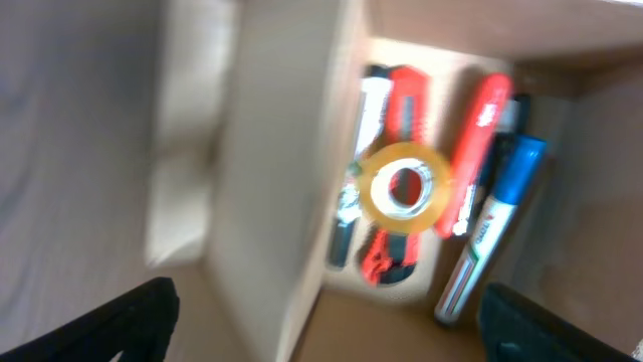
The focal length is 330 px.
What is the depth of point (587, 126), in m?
0.186
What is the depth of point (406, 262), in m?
0.226
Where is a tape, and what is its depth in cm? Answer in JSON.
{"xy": [405, 219], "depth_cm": 20.0}
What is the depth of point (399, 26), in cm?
18.1
